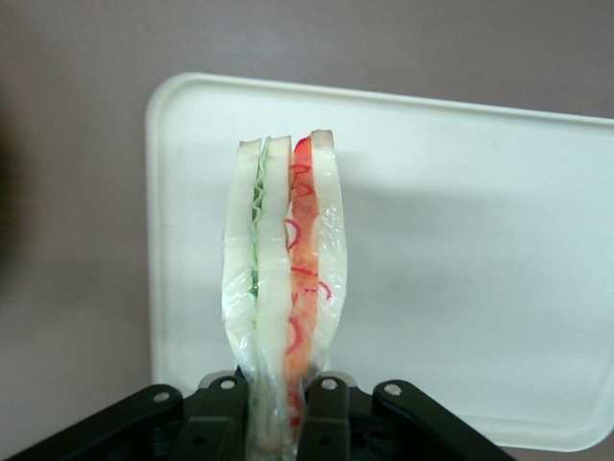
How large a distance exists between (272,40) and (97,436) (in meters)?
0.229

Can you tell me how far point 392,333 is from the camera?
0.967ft

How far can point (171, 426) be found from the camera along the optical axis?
0.345ft

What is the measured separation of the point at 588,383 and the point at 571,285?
94mm

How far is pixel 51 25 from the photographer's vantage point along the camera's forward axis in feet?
0.774

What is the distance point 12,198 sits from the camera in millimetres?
267

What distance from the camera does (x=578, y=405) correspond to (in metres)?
0.315

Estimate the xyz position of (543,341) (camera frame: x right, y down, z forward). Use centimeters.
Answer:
(18.8, 8.5, 29.6)

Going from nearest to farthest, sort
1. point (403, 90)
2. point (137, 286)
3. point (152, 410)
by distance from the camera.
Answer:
point (152, 410)
point (403, 90)
point (137, 286)

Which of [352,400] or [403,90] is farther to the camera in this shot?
[403,90]

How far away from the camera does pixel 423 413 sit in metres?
0.101

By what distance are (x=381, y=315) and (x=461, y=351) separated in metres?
0.075

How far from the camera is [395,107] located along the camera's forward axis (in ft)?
0.807

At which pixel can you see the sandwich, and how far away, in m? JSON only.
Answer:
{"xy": [284, 287], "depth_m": 0.121}

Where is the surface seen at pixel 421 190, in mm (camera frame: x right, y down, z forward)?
(79, -32, 261)

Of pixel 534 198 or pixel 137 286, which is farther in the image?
pixel 137 286

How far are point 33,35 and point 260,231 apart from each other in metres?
0.233

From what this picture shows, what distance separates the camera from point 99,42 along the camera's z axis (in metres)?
0.238
